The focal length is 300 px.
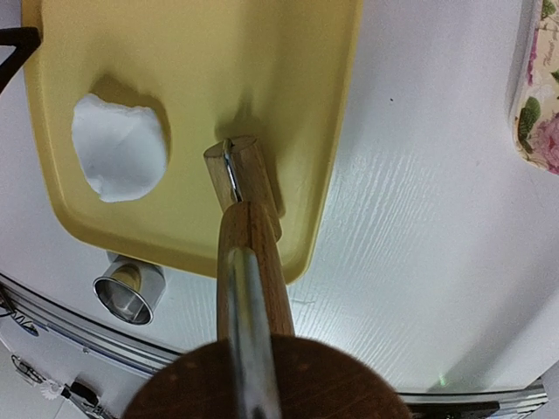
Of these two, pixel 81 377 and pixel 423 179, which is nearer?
pixel 423 179

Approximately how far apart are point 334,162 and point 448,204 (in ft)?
0.256

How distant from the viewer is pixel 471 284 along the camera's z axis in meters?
0.196

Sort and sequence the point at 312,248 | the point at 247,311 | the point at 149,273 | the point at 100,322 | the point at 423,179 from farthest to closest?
the point at 100,322, the point at 149,273, the point at 312,248, the point at 423,179, the point at 247,311

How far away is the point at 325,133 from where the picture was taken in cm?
15.6

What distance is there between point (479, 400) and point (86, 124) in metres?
0.524

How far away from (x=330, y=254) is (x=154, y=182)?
5.00 inches

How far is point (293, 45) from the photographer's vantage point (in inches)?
5.30

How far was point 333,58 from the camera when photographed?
0.135 metres

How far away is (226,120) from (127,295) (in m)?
0.201

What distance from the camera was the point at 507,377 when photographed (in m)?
0.268

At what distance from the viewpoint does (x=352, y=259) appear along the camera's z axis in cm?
20.2

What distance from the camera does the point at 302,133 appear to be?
159 millimetres

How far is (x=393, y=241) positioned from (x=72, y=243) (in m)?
0.290

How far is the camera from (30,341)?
47.2 centimetres

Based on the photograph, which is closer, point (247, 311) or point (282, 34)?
point (247, 311)

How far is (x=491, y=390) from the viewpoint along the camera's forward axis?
28.9cm

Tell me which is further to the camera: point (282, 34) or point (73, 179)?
point (73, 179)

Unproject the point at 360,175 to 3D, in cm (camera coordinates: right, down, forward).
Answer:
(5.0, -2.0, 16.8)

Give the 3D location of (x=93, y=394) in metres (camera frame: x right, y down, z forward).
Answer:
(-0.415, 0.426, 0.522)

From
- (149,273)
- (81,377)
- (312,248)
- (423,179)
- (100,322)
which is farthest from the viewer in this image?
(81,377)

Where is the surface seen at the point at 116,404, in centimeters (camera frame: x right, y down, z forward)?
(-36.4, 45.2, 53.4)

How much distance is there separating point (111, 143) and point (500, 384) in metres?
0.508
